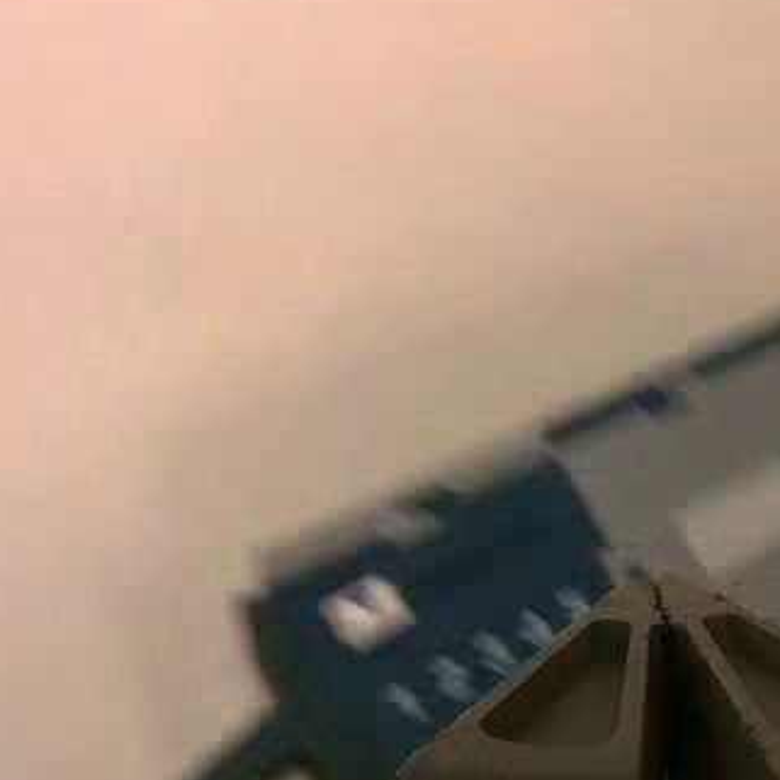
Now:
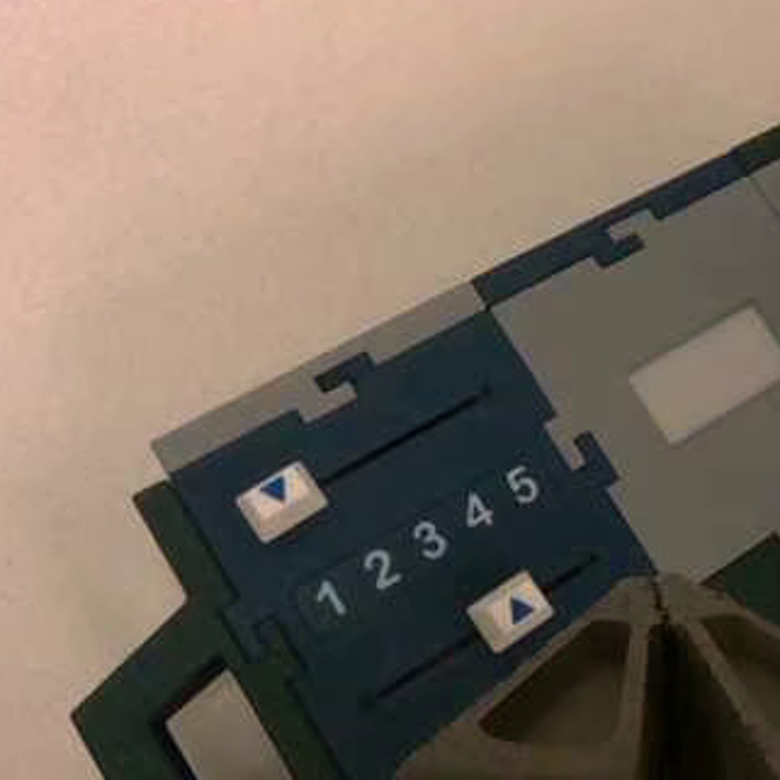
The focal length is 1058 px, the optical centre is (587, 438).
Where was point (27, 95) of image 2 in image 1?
[151, 249]
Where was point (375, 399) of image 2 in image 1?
[450, 526]
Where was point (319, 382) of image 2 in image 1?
[400, 507]
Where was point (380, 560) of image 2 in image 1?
[445, 666]
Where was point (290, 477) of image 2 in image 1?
[375, 589]
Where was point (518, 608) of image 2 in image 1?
hidden
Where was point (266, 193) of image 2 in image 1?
[351, 341]
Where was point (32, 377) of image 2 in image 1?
[136, 494]
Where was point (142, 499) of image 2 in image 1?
[246, 603]
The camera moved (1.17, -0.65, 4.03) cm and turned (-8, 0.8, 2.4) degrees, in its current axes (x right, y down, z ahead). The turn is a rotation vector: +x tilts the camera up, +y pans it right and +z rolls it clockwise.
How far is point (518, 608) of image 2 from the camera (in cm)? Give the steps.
In image 1: hidden, so can't triangulate
Depth by eye ≈ 27.7 cm
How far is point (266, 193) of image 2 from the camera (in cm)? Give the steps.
In image 1: (351, 341)
Lens distortion: small
With the camera's turn undone = (351, 341) rotated by (8, -0.8, -2.4) degrees = (323, 199)
Shift in x = 323 - 266 = 57 px
Pixels from centre = 323 - 587 = -264 px
Depth = (focal length × move right - pixels from centre × move ahead) / shift = (1058 × 1.17 - (-264) × 4.03) / 57 = (1237.86 - (-1063.92)) / 57 = 2301.78 / 57 = 40.4 cm
